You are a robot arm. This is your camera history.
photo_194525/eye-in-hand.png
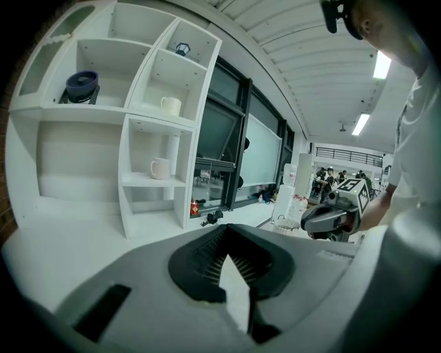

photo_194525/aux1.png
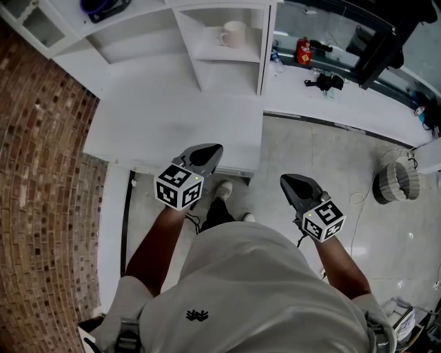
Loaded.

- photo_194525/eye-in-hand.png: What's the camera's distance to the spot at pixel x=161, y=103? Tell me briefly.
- 0.3 meters or so.
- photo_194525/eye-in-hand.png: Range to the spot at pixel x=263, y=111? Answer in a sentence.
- That's 2.0 meters.
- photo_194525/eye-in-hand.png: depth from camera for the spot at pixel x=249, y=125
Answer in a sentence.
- I'd estimate 1.7 meters.
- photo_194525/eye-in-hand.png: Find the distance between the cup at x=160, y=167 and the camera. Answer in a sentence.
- The camera is 0.4 meters from the cup at x=160, y=167.
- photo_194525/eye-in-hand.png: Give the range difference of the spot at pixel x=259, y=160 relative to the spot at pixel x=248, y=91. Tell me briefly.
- Roughly 0.7 meters farther from the camera.
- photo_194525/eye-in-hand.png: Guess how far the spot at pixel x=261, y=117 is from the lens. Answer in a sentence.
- I'd estimate 2.0 meters.
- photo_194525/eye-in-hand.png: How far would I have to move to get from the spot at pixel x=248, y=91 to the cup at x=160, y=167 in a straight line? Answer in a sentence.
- The distance is about 1.8 meters.
